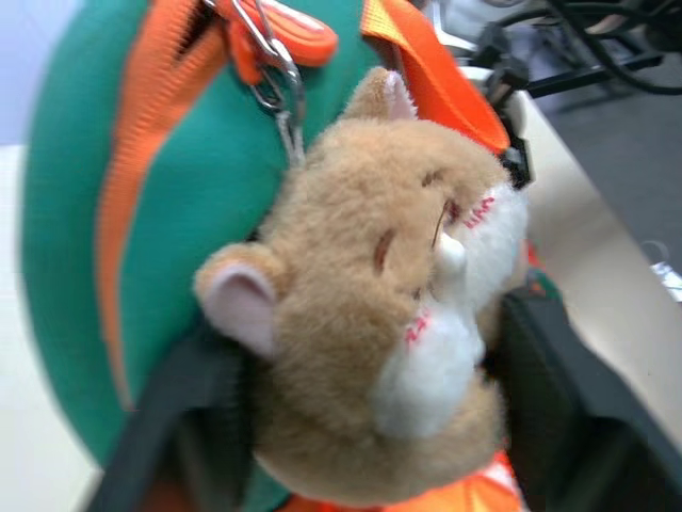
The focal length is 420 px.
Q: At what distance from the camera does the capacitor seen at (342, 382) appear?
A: This image doesn't seem to have a capacitor in it.
Q: Where in the image do you see the tan plush animal toy, and how far from the camera (in centimetres)?
A: (393, 321), 6.6 centimeters
